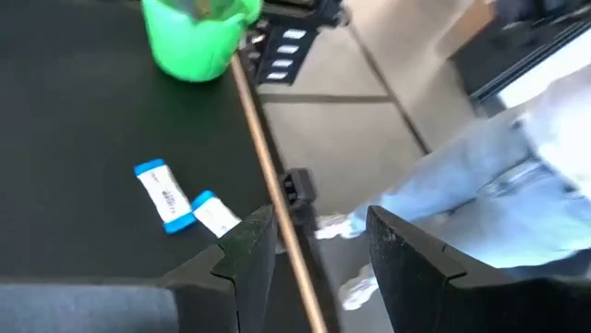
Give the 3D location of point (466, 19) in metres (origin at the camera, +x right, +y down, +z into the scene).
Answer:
(1.717, -1.510, 3.000)

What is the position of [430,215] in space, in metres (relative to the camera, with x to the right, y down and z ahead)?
(0.429, 0.151, 0.958)

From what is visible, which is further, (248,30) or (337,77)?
(337,77)

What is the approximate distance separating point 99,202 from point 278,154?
0.243 meters

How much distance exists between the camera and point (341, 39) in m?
2.378

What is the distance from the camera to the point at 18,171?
322mm

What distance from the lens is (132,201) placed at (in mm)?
350

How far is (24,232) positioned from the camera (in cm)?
29.6

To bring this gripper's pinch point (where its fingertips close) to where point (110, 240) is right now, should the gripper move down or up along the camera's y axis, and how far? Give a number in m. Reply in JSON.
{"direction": "down", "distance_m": 0.059}

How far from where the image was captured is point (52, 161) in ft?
1.113

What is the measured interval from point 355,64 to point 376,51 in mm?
350

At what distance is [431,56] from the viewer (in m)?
2.809

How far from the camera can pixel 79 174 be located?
343 mm

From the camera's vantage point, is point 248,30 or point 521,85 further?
point 521,85

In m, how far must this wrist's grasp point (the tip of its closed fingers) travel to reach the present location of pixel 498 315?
0.067

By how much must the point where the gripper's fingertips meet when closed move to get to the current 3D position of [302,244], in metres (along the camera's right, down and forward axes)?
(-0.003, 0.082, 0.292)

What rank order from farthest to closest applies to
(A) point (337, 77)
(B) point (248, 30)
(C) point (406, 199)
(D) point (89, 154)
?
(A) point (337, 77)
(C) point (406, 199)
(B) point (248, 30)
(D) point (89, 154)

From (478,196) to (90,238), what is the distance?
0.809m

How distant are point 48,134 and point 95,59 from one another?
0.459ft

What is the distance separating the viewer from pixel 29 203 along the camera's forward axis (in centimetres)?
31.0

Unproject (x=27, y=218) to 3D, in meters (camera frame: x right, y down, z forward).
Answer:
(-0.277, 0.051, 0.303)

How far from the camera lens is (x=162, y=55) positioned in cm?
43.2

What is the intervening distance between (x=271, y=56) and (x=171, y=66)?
1.104 feet

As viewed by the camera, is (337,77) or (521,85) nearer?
(337,77)

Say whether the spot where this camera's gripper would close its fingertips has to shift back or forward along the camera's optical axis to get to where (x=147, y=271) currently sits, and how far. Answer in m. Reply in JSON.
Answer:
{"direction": "forward", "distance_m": 0.209}

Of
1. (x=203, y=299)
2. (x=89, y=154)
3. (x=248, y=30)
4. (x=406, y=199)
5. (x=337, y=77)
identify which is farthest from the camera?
(x=337, y=77)

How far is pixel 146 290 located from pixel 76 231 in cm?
35.6
